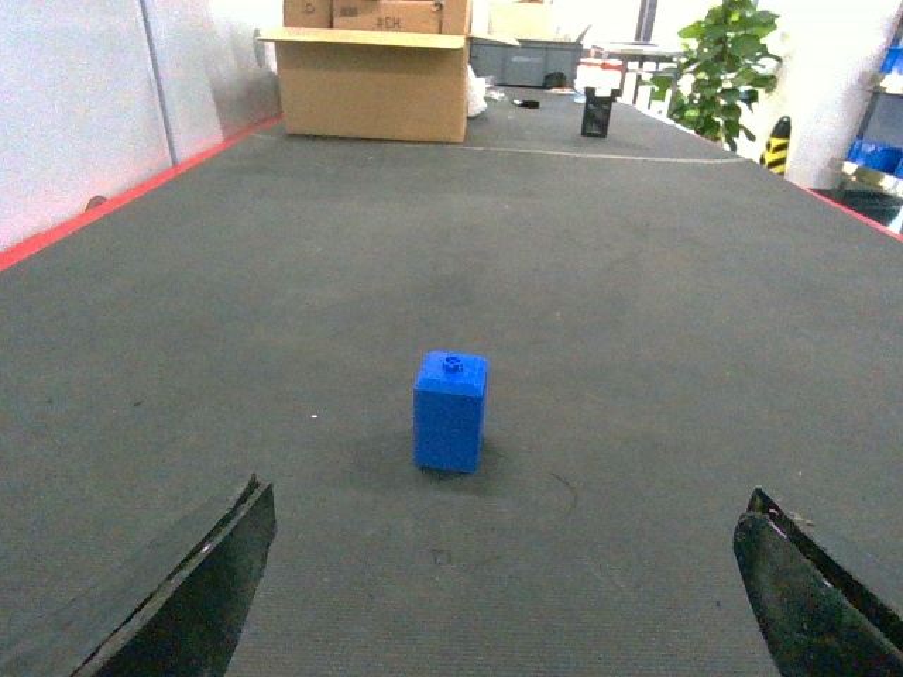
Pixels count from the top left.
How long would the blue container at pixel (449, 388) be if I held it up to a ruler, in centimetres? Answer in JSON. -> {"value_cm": 8}
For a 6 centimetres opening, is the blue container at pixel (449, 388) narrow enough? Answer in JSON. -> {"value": true}
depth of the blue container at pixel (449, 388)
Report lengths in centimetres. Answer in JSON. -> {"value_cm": 37}
